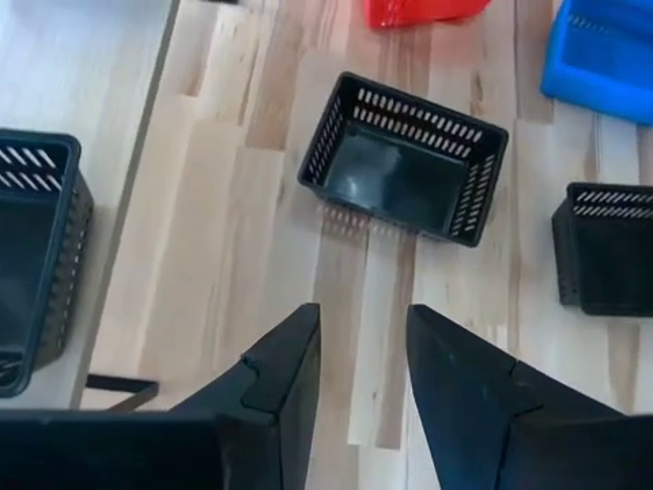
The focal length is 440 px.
### Is the mid-table black basket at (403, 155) at a distance of less than 16 centimeters from the tips of the gripper fingers? Return a boolean.
false

